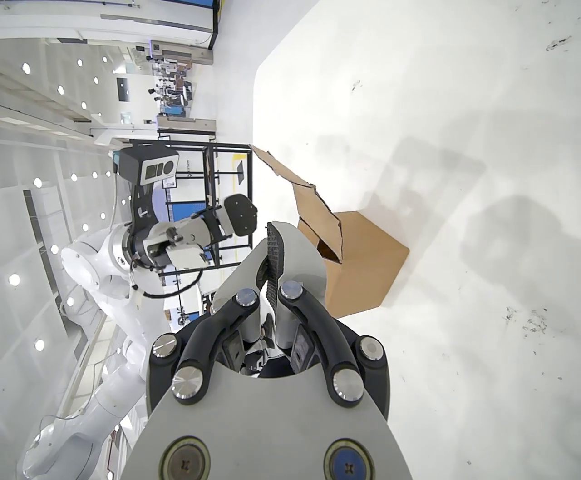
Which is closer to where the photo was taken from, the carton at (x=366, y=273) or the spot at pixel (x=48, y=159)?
carton at (x=366, y=273)
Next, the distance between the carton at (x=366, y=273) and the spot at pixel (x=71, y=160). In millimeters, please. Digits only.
6054
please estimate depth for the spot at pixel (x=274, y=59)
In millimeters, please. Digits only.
424
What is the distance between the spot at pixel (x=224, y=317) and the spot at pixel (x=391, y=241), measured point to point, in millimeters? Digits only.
197
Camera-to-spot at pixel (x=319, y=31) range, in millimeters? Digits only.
286
